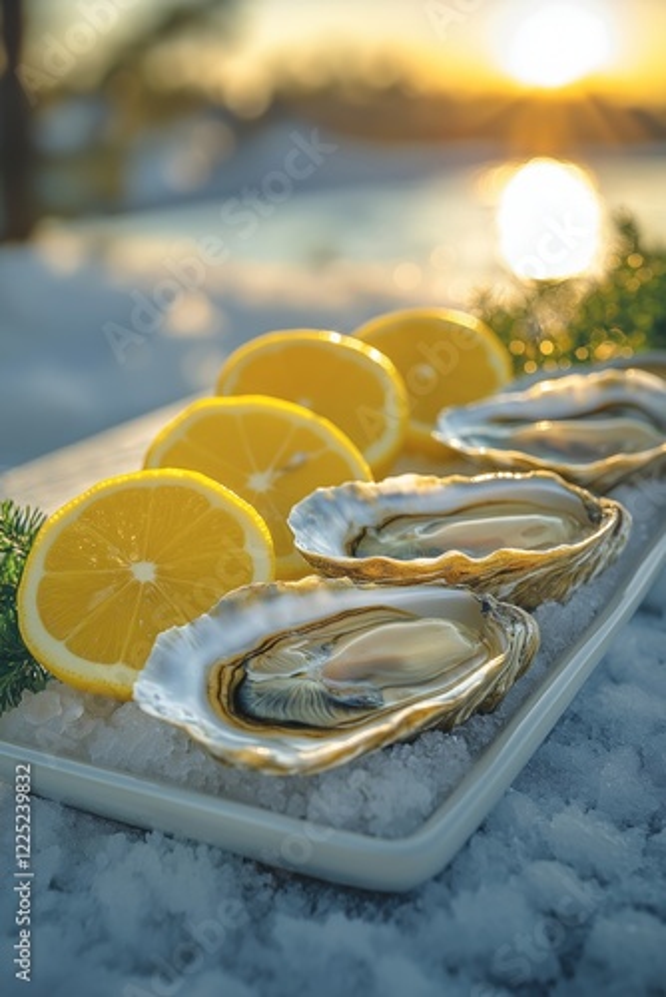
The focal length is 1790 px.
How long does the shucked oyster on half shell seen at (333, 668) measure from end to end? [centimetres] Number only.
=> 9.2
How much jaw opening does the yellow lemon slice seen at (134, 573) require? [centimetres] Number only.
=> 6.3
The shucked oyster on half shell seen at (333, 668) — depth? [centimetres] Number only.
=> 41.3
